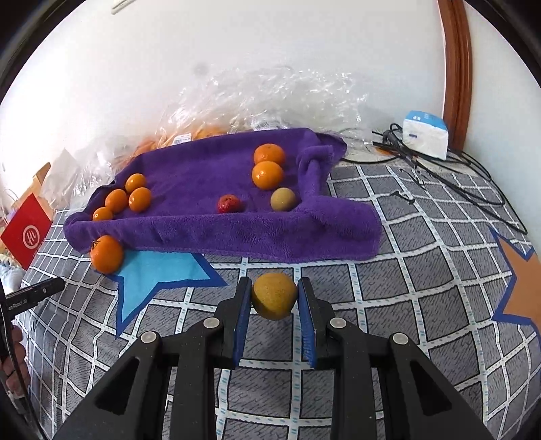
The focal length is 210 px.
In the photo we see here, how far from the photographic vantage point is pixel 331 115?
0.341 metres

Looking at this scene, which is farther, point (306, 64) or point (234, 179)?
point (306, 64)

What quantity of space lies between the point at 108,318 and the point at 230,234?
5.69 inches

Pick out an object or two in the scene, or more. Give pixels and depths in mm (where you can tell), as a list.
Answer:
- purple towel (203, 230): 164 mm
- yellow-green fruit (283, 199): 190 mm
- crinkled clear plastic bag (270, 98)
- grey checked bedspread (406, 270): 137 mm
- small red fruit (229, 203): 196 mm

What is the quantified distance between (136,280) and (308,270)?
0.162 metres

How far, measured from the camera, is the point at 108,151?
0.336 meters

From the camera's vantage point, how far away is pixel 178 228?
0.167 m

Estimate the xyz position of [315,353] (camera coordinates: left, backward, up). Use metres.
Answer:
(-0.015, -0.066, -0.045)

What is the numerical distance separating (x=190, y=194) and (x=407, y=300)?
258 millimetres

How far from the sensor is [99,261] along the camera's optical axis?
0.516ft

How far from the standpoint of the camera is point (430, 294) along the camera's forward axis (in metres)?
0.116

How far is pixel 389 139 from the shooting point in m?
0.292

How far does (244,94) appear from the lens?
358 mm

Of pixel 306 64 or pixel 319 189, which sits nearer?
pixel 319 189

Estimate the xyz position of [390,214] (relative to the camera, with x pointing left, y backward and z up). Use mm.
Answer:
(-113, -183, 16)

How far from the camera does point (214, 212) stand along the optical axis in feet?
0.708

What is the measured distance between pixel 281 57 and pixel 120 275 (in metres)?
0.474

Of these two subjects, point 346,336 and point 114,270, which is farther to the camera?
point 114,270
